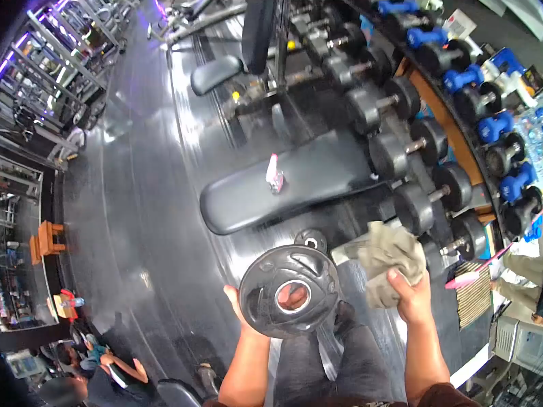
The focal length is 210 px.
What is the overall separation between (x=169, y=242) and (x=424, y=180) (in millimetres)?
1622

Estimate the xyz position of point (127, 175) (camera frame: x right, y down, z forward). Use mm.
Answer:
(-1317, -251, 1578)

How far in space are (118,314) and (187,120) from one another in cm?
185.0

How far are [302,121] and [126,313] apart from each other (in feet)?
7.10

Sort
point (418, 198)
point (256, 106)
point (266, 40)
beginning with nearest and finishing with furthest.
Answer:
1. point (418, 198)
2. point (266, 40)
3. point (256, 106)

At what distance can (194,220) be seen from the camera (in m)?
1.43

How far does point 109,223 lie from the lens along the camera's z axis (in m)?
1.58

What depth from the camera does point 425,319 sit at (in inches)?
8.88

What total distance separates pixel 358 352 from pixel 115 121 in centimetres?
284.1

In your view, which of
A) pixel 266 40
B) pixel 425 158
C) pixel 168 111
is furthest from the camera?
pixel 168 111

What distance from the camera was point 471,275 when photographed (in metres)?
1.00

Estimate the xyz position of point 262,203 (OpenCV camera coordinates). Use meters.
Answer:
(-0.040, -0.002, 0.970)

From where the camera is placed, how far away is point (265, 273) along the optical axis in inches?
12.91

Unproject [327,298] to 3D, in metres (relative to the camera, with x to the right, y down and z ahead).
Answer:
(0.101, 0.176, 0.350)

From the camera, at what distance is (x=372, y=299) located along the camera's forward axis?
0.30 metres

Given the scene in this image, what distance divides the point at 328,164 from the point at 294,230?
517 millimetres

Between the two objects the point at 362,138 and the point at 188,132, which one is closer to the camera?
the point at 362,138

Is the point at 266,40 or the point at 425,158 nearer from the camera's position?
the point at 425,158

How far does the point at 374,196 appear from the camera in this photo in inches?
50.00

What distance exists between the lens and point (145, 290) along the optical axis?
4.578ft

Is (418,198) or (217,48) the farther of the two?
(217,48)

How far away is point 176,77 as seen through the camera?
5.987 ft

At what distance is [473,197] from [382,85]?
26.92 inches
